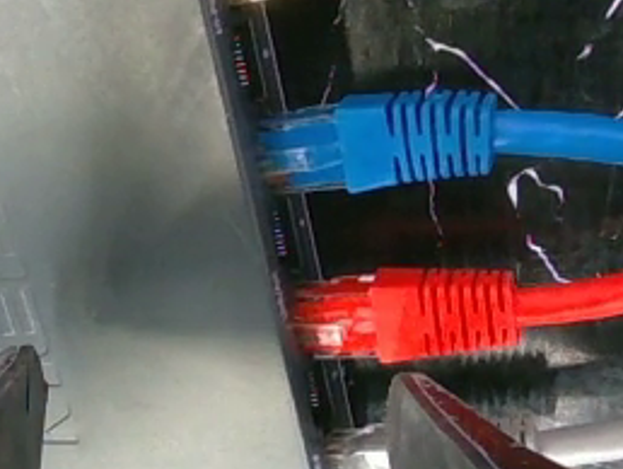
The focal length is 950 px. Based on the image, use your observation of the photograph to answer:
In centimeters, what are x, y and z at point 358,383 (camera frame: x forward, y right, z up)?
(17.4, 0.8, -2.7)

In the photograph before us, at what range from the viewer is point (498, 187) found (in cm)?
15.5

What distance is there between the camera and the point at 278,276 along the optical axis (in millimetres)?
150

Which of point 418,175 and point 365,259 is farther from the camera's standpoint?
point 365,259

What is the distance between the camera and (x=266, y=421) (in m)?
0.155

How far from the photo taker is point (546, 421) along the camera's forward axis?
168 mm

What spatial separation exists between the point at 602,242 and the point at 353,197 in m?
0.040

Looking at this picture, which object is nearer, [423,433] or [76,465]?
[423,433]

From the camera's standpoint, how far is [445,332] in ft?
0.491

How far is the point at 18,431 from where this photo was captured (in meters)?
0.128

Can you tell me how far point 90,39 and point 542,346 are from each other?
8.9cm

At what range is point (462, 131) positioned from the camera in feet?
0.455

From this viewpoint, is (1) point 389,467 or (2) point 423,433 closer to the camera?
(2) point 423,433

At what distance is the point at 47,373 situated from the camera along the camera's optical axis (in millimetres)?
163

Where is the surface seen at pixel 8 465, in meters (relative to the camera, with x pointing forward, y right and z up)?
(0.123, -0.041, -0.031)

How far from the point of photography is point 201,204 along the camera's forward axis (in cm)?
14.4

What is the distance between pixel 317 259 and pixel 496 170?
1.35 inches

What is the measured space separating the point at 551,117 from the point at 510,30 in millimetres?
17

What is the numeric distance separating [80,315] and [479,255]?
67 millimetres

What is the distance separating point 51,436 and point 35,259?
1.39 inches

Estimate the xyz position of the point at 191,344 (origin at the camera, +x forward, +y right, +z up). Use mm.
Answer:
(153, -20, -18)
